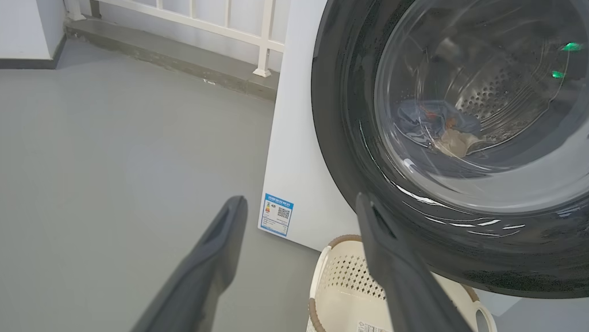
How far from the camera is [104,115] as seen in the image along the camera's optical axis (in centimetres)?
96.6

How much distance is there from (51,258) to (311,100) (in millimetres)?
583

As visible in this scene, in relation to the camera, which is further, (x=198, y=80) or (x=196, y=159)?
(x=198, y=80)

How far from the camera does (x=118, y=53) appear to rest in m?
1.40

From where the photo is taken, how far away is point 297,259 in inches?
25.20

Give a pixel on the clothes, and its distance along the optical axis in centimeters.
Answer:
[439, 125], 48.3 centimeters

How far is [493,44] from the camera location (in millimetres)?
368

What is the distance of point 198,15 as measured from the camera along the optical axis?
3.849ft

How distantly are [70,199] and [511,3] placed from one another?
915mm

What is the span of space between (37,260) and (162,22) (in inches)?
45.76

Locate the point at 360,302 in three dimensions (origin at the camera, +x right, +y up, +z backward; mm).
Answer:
(134, -280, -578)

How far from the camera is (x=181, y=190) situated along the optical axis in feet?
2.48

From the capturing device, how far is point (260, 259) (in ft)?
2.05

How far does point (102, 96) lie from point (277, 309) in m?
1.02

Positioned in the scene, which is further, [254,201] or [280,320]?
[254,201]

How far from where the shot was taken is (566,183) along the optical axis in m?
0.39

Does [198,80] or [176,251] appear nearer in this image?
[176,251]

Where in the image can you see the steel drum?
[494, 84]

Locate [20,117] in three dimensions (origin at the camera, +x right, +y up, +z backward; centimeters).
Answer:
(-87.1, 15.5, -88.6)
